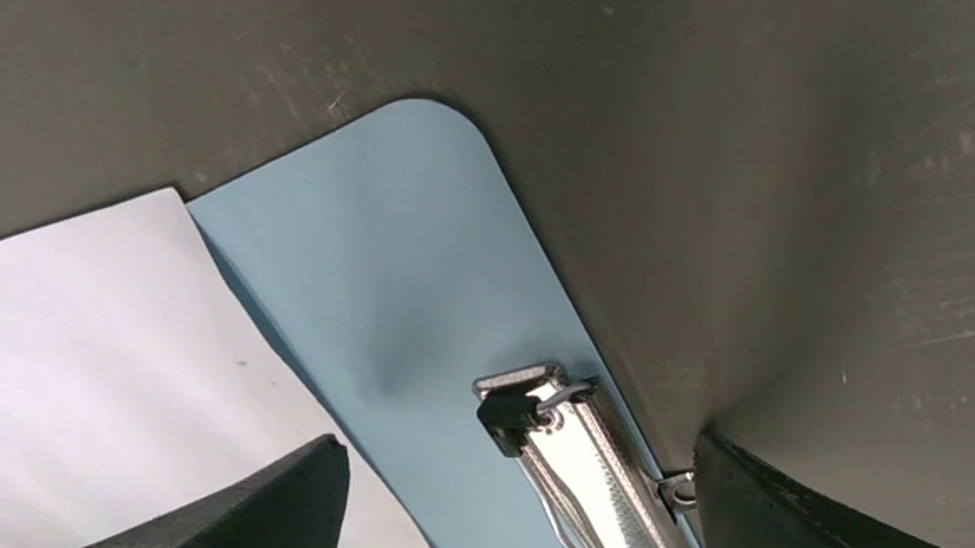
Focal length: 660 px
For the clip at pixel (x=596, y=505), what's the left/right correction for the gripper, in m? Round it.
0.02 metres right
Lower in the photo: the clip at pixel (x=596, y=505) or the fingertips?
the clip at pixel (x=596, y=505)
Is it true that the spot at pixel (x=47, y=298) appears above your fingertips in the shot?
yes
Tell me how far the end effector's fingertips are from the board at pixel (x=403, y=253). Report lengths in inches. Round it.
2 inches
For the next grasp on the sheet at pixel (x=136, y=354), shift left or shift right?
left
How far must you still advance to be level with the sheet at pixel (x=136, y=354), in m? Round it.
0.03 metres
